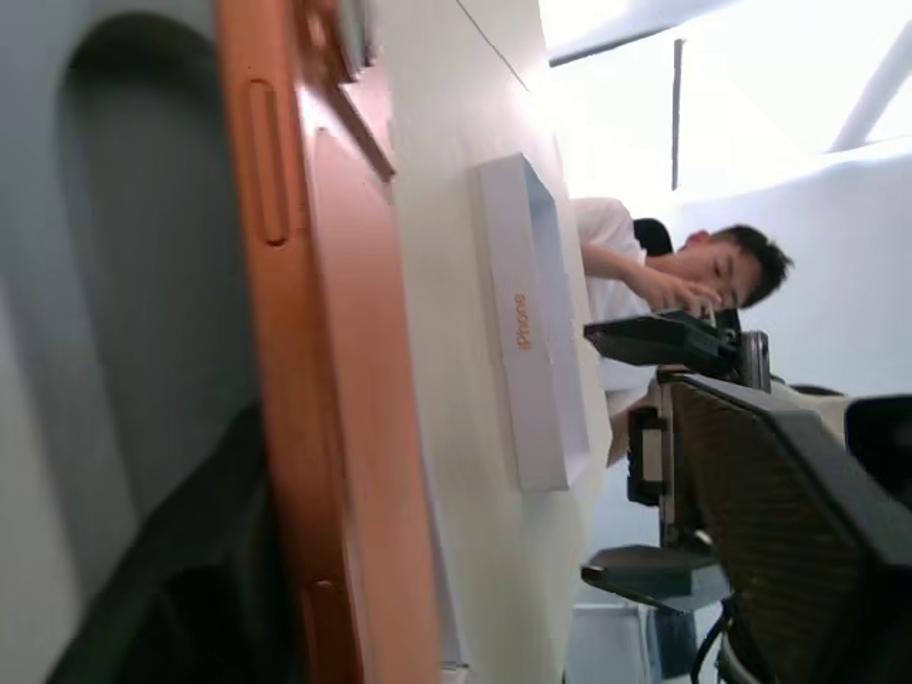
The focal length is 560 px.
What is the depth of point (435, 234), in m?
0.253
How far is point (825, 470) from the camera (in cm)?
6.3
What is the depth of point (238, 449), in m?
0.067
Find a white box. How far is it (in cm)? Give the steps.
Position in the image: (520, 213)
Edge pixels: (515, 156), (557, 489)
Size in the image = sqrt((557 - 515)^2 + (489 - 156)^2) = 336 px
Actual size: about 19.7 cm
Depth = focal length * actual size / size in the image = 560 * 19.7 / 336 = 32.8 cm
